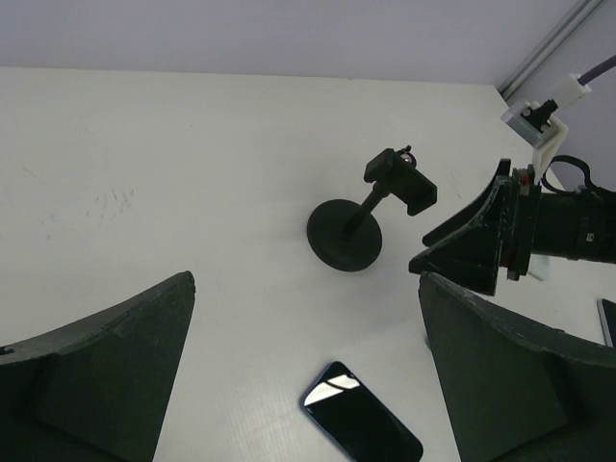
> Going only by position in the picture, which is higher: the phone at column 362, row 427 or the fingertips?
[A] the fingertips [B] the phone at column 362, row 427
[A] the fingertips
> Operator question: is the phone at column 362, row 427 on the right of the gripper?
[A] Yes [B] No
[A] Yes
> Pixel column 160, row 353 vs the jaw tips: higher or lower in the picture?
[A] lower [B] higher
[A] lower
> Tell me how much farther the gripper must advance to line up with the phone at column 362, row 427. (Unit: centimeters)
2.0 centimetres
